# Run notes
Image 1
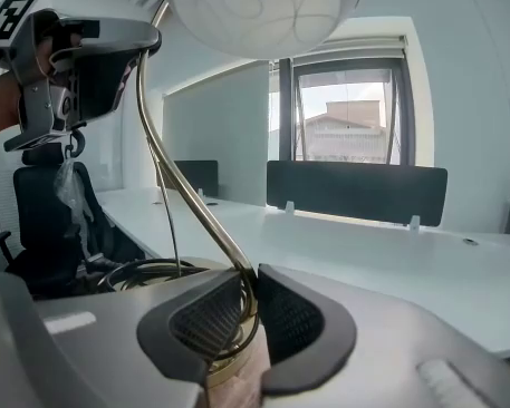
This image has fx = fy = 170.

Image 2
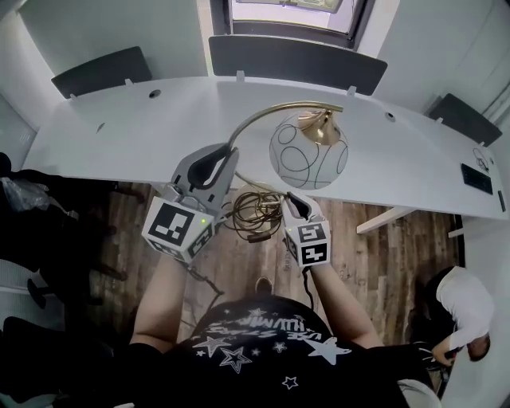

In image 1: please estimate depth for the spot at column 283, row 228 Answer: 62.9 cm
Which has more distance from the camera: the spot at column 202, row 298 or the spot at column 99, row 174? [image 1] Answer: the spot at column 99, row 174
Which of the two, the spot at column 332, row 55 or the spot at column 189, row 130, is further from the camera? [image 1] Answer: the spot at column 189, row 130
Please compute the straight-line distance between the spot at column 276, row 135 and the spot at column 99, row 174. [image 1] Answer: 160.0 cm
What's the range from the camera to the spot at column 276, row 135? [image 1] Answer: 104.7 cm
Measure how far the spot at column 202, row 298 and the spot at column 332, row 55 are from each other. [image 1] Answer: 121.5 cm
